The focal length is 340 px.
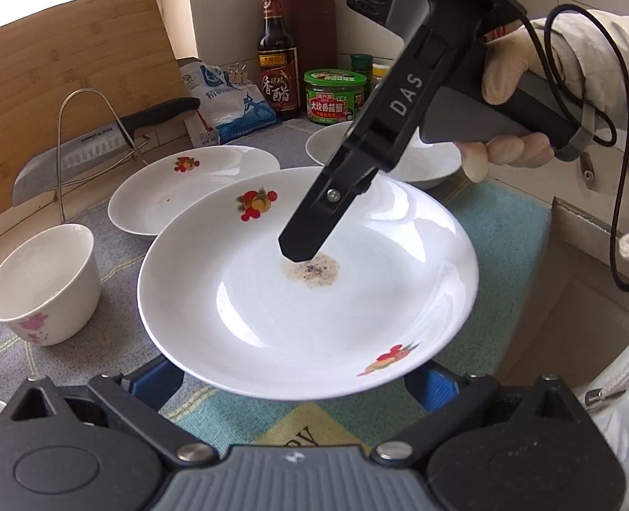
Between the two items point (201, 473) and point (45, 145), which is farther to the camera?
point (45, 145)

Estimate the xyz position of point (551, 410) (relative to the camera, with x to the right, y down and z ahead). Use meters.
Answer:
(0.069, 0.043, 0.072)

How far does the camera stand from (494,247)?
0.913 ft

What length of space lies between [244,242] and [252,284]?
0.037m

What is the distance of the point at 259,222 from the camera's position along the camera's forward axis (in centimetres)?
22.4

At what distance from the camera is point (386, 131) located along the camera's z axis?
109mm

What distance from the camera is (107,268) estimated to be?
269 millimetres

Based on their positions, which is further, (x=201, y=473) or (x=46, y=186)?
(x=46, y=186)

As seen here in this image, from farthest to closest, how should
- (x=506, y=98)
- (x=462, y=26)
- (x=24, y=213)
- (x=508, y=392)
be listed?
(x=24, y=213) > (x=506, y=98) > (x=462, y=26) > (x=508, y=392)

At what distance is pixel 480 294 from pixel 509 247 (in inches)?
3.11

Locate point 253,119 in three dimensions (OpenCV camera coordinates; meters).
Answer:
(-0.092, -0.212, 0.491)

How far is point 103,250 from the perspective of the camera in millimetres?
289

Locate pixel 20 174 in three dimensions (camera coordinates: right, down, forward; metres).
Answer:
(-0.350, -0.104, 0.286)

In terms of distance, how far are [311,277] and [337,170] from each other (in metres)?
0.076

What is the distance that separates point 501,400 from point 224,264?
166 millimetres

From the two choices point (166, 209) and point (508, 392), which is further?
point (166, 209)

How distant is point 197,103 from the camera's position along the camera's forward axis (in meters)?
0.445

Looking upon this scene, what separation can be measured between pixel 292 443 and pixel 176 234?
0.445ft

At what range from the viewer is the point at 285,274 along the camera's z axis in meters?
0.194

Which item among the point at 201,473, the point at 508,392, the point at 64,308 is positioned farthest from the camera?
the point at 64,308

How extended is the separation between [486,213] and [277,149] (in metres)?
0.279

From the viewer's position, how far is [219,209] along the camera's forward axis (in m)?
0.215

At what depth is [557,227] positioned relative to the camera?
37.3cm
